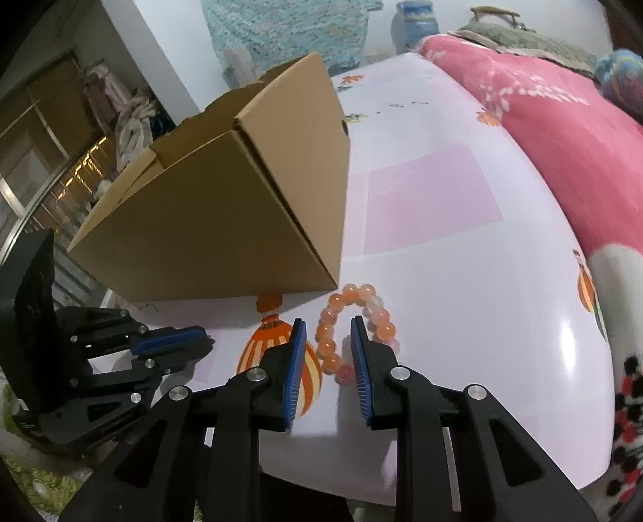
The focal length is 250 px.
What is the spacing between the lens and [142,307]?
0.241 meters

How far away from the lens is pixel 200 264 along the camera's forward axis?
0.150m

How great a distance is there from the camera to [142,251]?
14.4 centimetres

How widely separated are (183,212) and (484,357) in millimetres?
159

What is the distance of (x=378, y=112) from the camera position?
0.970ft

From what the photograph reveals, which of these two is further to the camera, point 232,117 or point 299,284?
point 232,117

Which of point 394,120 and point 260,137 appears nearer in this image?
point 260,137

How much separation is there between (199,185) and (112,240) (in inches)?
4.33

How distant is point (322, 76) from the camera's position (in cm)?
19.9

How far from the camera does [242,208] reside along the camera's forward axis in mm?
105

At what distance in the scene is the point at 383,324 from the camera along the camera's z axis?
127 mm

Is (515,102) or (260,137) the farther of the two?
(515,102)

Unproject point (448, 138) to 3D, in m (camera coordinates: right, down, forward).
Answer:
(0.116, -0.114, 0.192)

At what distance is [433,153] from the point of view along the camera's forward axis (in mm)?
191

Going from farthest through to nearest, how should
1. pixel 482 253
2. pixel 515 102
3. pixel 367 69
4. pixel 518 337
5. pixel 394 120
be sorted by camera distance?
pixel 367 69 > pixel 394 120 > pixel 515 102 > pixel 482 253 > pixel 518 337

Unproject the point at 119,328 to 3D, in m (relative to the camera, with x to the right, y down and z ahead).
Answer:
(-0.151, 0.049, 0.138)

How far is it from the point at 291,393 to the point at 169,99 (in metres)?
2.041

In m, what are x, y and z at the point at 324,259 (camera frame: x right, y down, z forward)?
(0.001, -0.001, 0.139)

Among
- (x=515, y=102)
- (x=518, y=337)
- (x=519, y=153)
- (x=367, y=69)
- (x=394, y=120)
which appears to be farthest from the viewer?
(x=367, y=69)

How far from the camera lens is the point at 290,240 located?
12.1 cm

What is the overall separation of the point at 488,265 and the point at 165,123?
234.9 centimetres

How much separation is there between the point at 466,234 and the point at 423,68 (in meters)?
0.445

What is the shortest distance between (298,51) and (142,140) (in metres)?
1.376
